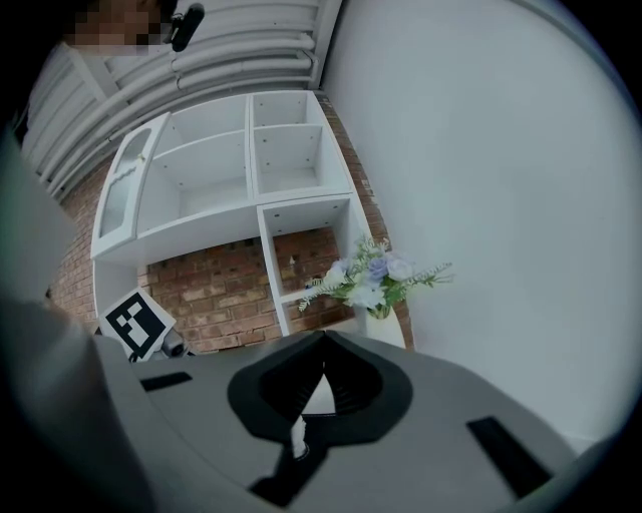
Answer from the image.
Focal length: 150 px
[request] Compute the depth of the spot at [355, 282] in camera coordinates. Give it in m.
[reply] 0.249 m
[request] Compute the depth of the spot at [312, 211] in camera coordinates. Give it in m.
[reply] 0.469 m
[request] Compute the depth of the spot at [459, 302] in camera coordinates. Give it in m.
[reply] 0.433 m
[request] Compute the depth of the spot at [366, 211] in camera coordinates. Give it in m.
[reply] 0.806 m
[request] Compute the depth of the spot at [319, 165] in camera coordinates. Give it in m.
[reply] 0.602 m
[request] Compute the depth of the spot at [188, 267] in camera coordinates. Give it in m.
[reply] 0.558 m
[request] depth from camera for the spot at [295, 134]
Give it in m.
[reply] 0.484 m
